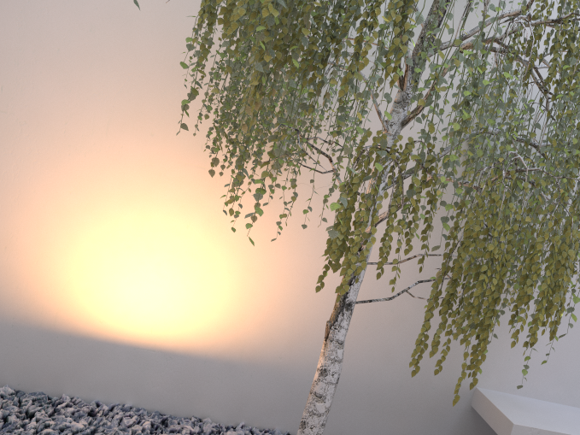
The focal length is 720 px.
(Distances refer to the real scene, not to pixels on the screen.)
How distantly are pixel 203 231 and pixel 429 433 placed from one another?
4.98 feet

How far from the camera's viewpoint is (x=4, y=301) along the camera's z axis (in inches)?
145

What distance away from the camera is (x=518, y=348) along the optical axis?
371cm

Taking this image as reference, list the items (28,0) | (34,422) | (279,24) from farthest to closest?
(28,0) → (34,422) → (279,24)

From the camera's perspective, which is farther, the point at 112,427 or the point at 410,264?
the point at 410,264

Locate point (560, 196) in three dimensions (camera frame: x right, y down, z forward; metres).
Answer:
(0.84, -0.08, 2.22)

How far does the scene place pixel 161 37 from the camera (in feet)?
12.0

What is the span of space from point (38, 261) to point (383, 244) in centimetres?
189

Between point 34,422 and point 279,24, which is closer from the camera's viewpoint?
point 279,24

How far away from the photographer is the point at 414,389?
3.71 meters

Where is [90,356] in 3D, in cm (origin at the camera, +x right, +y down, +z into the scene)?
(-85, 64, 369)

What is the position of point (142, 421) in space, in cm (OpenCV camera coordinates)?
(-62, 91, 349)

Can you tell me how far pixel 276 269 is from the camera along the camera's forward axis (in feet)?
12.1

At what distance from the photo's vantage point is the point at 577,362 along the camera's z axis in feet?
12.2

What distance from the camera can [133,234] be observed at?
145 inches

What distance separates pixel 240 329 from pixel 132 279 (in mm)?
514

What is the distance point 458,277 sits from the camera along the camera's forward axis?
227 centimetres

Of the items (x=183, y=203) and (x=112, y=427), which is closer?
(x=112, y=427)

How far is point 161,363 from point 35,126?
1.16m

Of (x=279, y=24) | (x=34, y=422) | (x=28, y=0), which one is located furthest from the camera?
(x=28, y=0)

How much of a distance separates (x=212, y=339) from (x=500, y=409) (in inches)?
55.7

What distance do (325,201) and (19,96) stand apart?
1581mm

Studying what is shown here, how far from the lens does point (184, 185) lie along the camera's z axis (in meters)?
3.68
